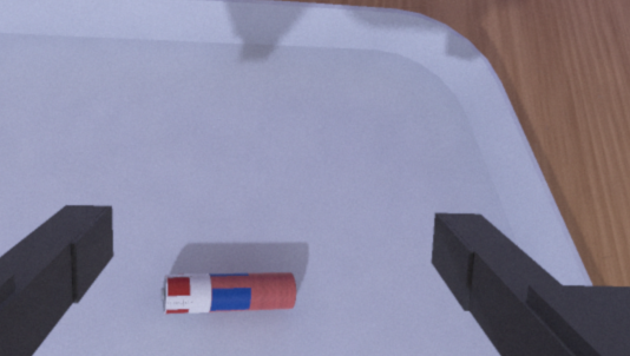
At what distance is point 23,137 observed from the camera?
23.3cm

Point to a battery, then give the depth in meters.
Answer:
(228, 292), 0.216 meters

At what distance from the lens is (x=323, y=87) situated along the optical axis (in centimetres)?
29.7

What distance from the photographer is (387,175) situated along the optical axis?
283mm

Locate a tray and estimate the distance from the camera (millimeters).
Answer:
(189, 179), 248 millimeters

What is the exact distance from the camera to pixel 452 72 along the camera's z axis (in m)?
0.319

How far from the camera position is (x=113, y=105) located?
0.832 ft
